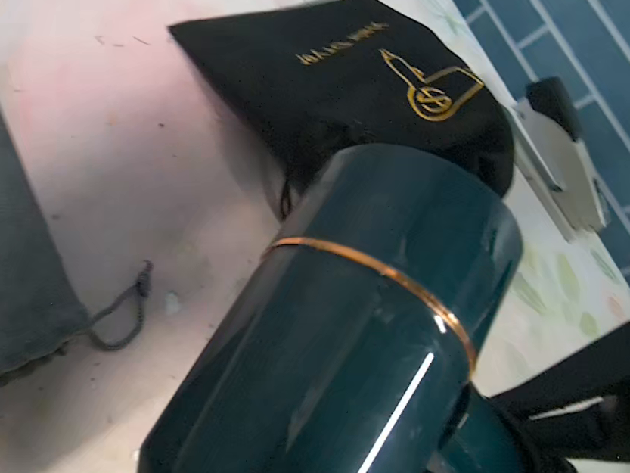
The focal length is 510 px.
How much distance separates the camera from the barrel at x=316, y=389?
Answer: Approximately 4.4 in.
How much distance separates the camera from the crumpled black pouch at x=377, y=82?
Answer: Approximately 13.3 in.
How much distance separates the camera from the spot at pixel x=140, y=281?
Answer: Approximately 9.8 in.
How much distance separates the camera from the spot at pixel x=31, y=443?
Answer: Approximately 7.4 in.
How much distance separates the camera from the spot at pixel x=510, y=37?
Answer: Approximately 28.6 in.
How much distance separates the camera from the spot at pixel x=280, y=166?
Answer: Approximately 13.9 in.
